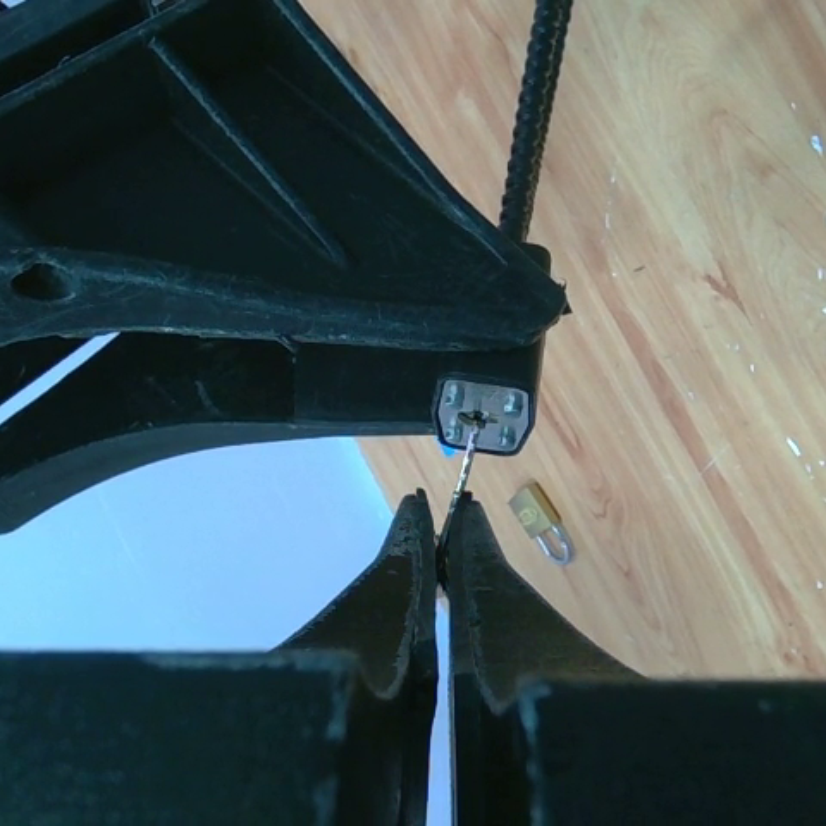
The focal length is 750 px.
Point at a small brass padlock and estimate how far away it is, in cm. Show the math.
Pixel: (534, 508)
Opposite edges: (521, 489), (567, 562)
Size in pixels = √((567 − 521)² + (562 − 489)²) = 86 px
Actual size ≈ 5.9 cm
Depth = focal length × actual size / size in pixels = 750 × 5.9 / 86 = 51.5 cm
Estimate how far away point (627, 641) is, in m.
0.496
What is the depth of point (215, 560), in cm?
70.1
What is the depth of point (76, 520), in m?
0.662
